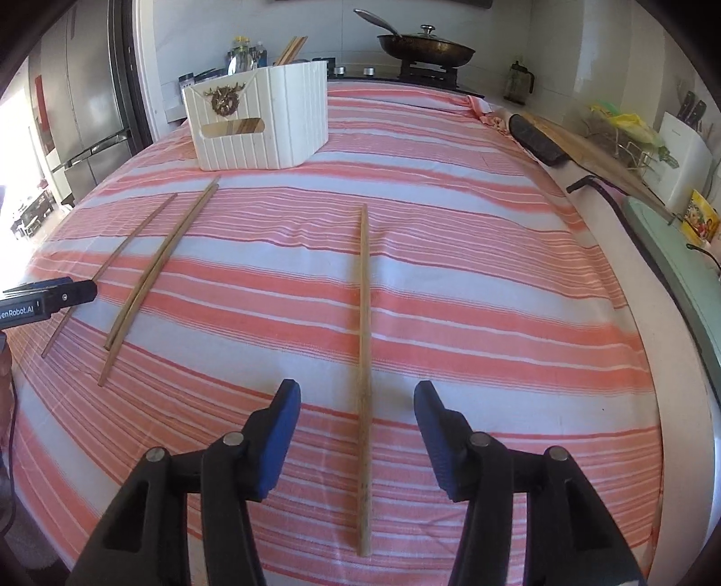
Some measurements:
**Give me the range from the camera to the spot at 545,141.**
About 28.8 centimetres from the camera.

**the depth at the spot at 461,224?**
I'd say 21.1 centimetres.

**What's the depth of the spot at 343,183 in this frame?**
It's 24.8 centimetres away.

